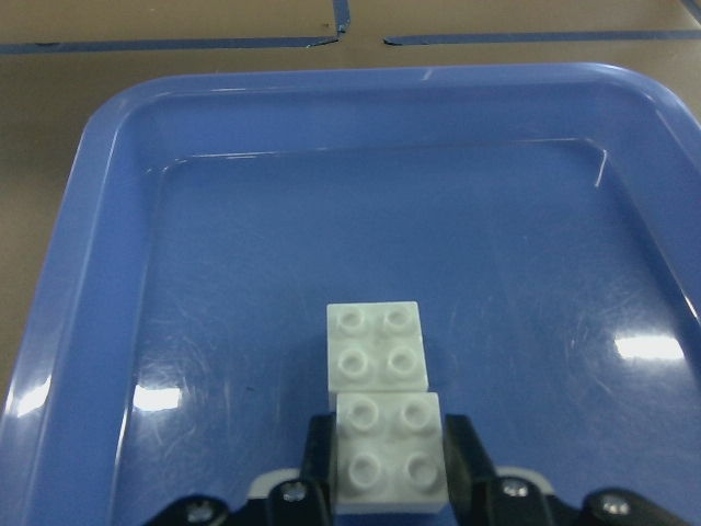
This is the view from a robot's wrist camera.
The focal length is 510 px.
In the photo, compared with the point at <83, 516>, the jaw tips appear higher.
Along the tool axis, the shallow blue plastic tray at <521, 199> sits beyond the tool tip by 8 cm.
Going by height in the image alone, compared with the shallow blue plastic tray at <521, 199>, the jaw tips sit lower.
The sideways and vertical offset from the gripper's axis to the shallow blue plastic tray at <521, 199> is 7 cm to the right and 8 cm up.
